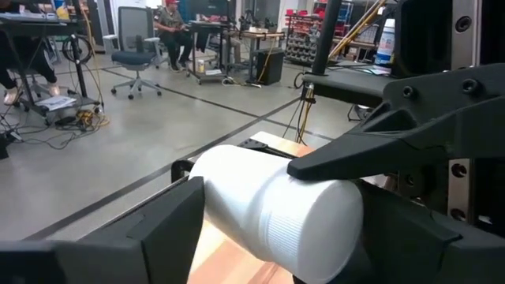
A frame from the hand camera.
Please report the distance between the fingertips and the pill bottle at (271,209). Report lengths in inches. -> about 1 inch
